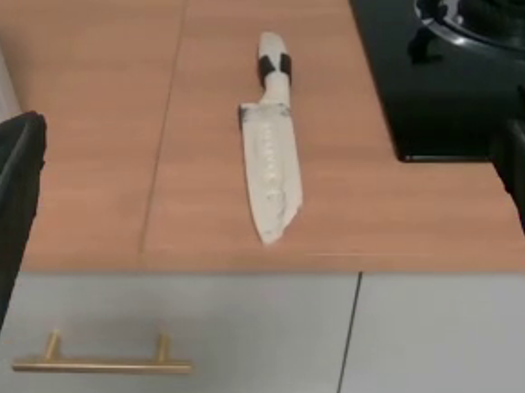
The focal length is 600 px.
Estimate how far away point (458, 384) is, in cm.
50.7
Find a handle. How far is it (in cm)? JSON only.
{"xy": [47, 363], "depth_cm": 46.9}
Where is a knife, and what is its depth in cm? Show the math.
Location: (265, 118)
Edge pixels: (243, 140), (293, 136)
Size in pixels = √((293 − 243)² + (140 − 136)²) = 50 px
True size ≈ 3.9 cm
Depth = focal length × true size ÷ size in pixels = 600 × 3.9 ÷ 50 = 46.8 cm
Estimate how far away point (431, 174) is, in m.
0.44
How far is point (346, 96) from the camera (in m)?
0.52
